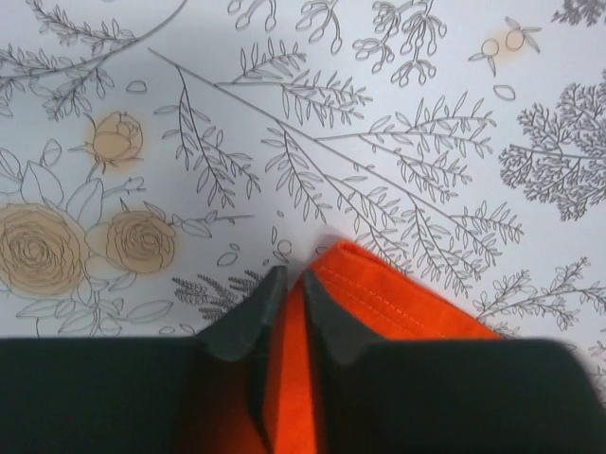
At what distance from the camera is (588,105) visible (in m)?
0.138

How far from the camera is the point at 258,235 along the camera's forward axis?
5.76 inches

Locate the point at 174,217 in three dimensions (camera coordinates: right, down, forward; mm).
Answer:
(-46, -5, 142)

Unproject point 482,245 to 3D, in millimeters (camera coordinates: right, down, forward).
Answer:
(77, 6, 152)

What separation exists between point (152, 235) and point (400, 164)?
99 mm

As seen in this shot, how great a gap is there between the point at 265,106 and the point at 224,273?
0.067 metres

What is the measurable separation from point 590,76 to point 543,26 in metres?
0.026

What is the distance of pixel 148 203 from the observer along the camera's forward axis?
141 mm

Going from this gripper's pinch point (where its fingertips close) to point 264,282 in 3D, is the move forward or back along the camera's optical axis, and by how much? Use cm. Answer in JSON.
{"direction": "back", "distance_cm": 2.7}

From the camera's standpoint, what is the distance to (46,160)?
13.4 centimetres

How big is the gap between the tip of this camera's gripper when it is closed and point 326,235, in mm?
21

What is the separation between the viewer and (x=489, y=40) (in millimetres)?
130

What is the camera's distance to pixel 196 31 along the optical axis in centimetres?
12.4

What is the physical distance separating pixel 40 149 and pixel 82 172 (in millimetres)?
16

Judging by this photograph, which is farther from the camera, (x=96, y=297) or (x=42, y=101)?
(x=96, y=297)

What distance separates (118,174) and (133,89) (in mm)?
31

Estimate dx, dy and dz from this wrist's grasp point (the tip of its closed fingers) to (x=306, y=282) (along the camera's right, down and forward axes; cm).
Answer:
(0.5, -0.1, -2.7)

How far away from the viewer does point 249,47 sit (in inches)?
4.98

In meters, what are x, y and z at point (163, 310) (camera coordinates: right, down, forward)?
(-0.055, 0.033, 0.154)

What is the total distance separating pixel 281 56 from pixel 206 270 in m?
0.085

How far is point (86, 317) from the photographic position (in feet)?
0.502

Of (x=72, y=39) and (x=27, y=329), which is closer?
(x=72, y=39)

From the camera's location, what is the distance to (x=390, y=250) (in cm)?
15.1

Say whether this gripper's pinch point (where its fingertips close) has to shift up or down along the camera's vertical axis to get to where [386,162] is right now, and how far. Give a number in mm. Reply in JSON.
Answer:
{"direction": "up", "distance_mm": 44}
